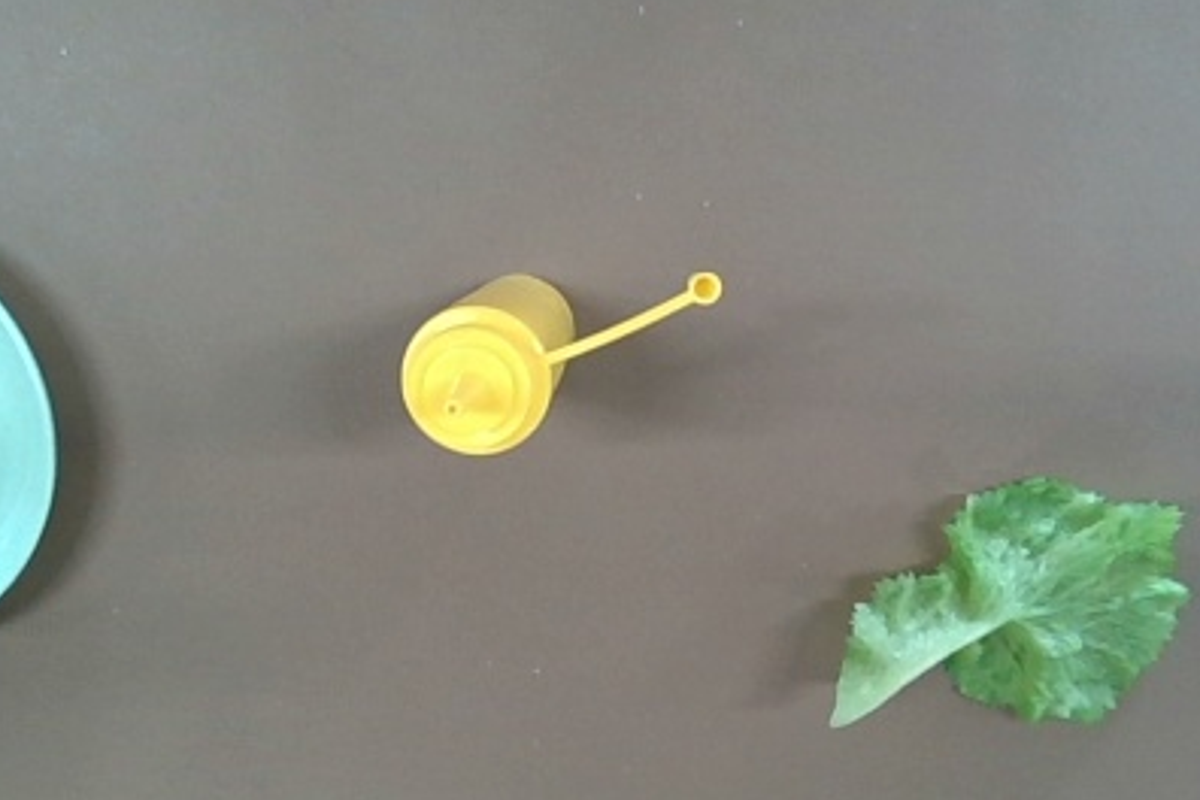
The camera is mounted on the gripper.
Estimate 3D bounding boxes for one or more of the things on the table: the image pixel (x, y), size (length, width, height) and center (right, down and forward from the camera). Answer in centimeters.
- yellow squeeze bottle: [480, 374], [10.2, 4.4, 14.9], [-1.1, -3.2, 42.9] cm
- green lettuce leaf: [1050, 598], [14.7, 10.3, 4.1], [18.0, 8.9, 50.3] cm

